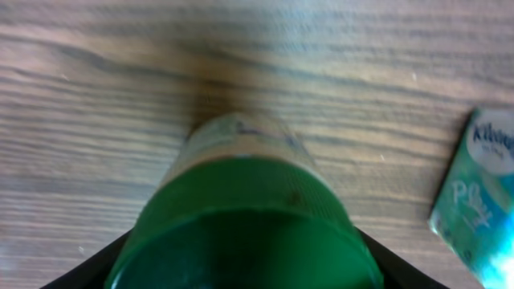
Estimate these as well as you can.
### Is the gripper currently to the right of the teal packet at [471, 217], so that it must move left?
no

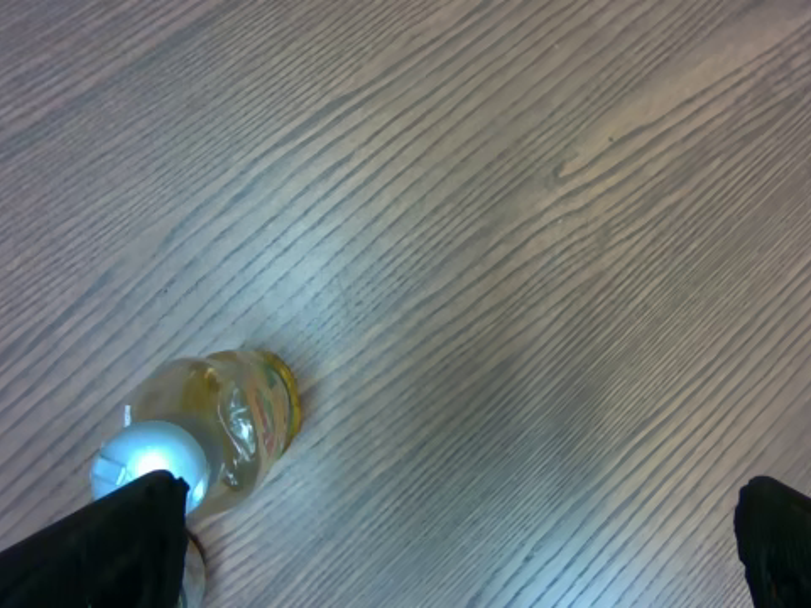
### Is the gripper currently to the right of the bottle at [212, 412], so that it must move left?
yes

